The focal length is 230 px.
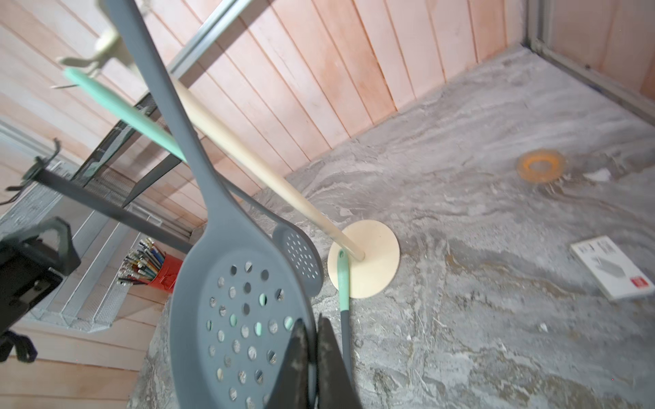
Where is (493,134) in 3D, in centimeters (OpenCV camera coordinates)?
(31.7, -11.1, 40.3)

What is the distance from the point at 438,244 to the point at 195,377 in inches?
13.82

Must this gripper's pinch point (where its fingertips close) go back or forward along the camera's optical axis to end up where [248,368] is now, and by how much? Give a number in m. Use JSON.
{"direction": "forward", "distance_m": 0.024}

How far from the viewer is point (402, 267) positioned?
0.374 m

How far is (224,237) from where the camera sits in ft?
0.388

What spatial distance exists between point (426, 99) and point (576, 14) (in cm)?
24.4

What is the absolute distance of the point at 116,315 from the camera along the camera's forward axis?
0.683m

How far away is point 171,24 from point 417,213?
62.8 centimetres

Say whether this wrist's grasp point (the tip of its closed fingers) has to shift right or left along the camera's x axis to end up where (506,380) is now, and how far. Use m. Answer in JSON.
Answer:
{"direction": "right", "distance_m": 0.208}

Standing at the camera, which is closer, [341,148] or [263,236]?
[263,236]

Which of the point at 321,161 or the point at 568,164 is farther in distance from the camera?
the point at 321,161

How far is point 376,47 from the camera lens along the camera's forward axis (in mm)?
505

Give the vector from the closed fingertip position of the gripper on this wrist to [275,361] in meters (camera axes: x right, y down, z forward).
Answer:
(-0.019, 0.022, 0.015)

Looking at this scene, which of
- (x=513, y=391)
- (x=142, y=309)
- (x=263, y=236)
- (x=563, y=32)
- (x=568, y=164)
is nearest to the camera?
(x=263, y=236)

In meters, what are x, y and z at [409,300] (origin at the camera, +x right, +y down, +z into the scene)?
(0.144, 0.138, 0.344)

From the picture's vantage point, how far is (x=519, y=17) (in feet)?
1.471

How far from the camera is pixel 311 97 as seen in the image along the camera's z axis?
0.589 meters

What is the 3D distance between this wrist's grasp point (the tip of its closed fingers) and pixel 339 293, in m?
0.344

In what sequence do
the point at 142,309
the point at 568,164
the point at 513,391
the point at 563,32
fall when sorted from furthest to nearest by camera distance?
the point at 142,309
the point at 563,32
the point at 568,164
the point at 513,391

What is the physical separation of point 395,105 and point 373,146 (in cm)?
11.8

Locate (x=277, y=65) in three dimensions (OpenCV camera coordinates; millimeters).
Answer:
(-86, -301, 541)

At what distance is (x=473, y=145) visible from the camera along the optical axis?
415 mm

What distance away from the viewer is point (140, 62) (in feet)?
0.255

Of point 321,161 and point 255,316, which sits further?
point 321,161

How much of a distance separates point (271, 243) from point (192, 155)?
4.7 cm

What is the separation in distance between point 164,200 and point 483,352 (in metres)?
1.008

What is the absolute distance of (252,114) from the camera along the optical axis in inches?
24.68
